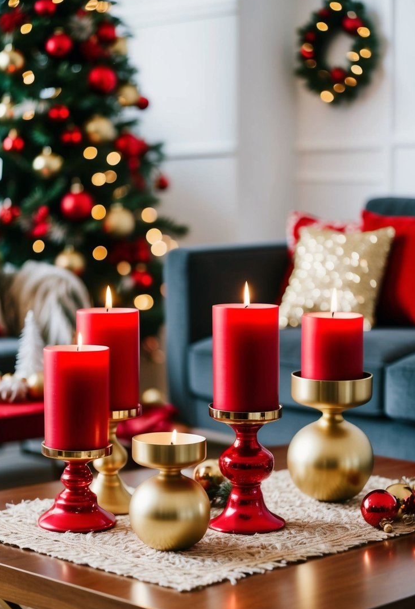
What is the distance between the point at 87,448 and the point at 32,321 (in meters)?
1.54

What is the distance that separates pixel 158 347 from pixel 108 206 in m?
0.72

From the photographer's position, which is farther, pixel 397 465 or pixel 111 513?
pixel 397 465

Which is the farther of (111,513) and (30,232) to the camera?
(30,232)

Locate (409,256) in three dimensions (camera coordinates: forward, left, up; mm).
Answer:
(3130, -631, 149)

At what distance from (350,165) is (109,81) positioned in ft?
3.45

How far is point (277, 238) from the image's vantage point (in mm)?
4316

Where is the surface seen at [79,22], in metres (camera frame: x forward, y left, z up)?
(3.84, 0.49, 1.08)

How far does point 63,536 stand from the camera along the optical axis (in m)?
1.36

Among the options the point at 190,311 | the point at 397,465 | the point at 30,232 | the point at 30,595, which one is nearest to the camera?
the point at 30,595

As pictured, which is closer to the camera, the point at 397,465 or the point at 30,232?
the point at 397,465

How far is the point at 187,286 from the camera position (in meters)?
3.18

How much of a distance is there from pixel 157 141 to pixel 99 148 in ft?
1.67

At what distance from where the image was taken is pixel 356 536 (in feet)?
4.49

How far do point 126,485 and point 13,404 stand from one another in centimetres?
101

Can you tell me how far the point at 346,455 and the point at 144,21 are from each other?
127 inches

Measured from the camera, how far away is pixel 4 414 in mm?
2548

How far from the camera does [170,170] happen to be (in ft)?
14.2

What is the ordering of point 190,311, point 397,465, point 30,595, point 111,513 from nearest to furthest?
1. point 30,595
2. point 111,513
3. point 397,465
4. point 190,311

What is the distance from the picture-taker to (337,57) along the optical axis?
4075 millimetres

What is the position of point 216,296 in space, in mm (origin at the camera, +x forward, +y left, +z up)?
(3267, -31, 26)

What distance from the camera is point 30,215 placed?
377 cm

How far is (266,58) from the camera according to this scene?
13.7 feet
